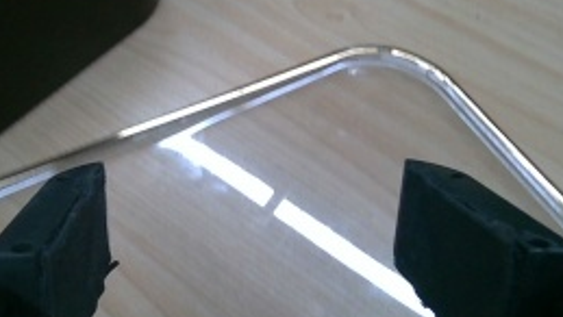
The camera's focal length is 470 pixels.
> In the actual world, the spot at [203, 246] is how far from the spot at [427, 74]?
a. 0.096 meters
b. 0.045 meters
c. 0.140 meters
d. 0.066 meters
c
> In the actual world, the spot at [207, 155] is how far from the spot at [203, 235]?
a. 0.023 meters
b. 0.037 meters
b
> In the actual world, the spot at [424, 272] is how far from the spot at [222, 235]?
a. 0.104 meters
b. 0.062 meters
a
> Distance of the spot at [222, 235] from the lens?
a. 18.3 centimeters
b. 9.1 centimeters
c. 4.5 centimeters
a
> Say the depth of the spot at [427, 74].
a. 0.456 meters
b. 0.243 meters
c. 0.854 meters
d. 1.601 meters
b
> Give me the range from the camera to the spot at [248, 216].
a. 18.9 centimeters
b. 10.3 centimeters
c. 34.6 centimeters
a
